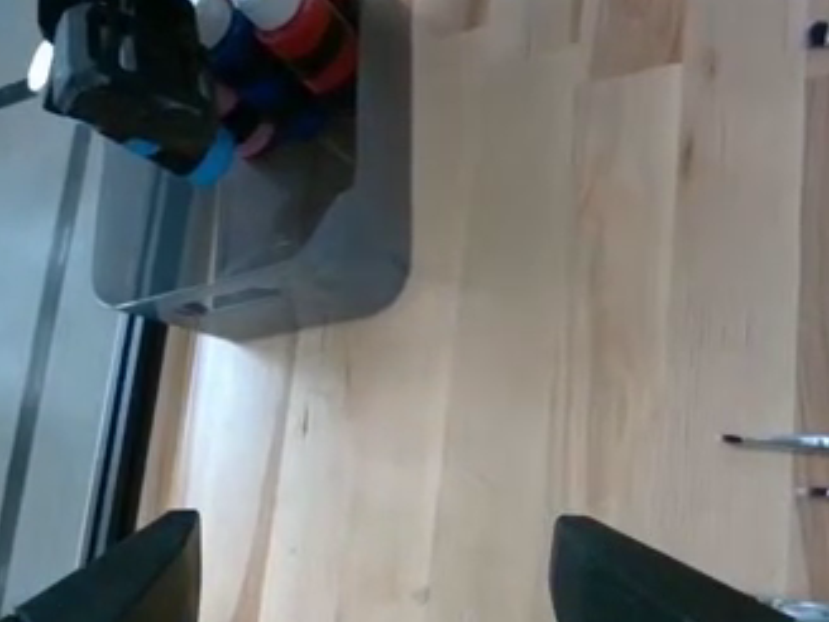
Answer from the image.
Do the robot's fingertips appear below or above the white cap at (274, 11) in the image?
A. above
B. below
B.
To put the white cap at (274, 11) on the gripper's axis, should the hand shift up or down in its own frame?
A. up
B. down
A.
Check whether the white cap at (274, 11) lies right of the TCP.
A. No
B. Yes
A.
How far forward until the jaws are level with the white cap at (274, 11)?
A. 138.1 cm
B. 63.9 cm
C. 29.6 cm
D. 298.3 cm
C.
